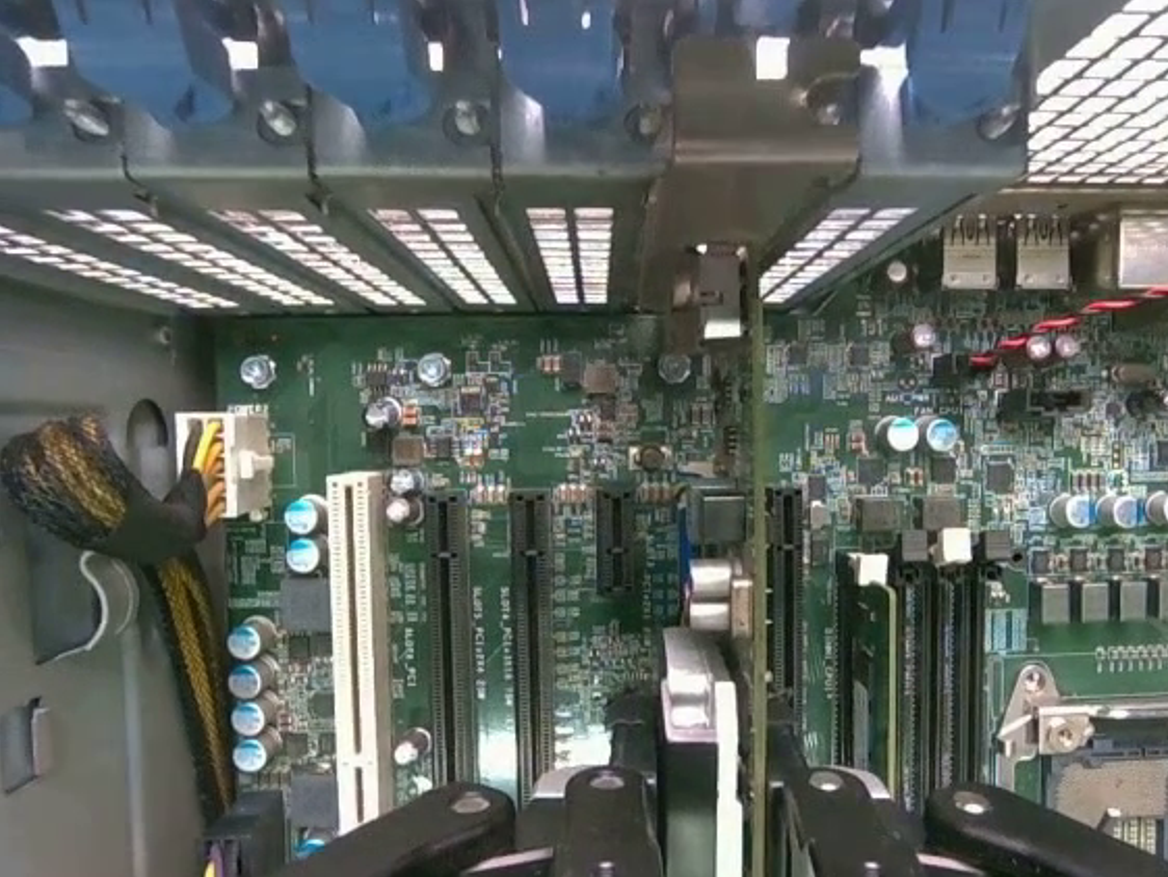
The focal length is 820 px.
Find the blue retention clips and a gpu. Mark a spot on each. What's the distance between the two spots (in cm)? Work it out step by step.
Blue retention clips: at (551, 44), depth ≈ 8.1 cm
Gpu: at (711, 749), depth ≈ 12.1 cm
Gap across the image ≈ 8.6 cm
Depth gap = 12.1 − 8.1 = 4.0 cm
Distance = √(gap across the image² + depth gap²) = √(8.6² + 4.0²) = 9.5 cm
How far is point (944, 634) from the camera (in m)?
0.209
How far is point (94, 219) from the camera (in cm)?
10.6
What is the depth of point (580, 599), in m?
0.204
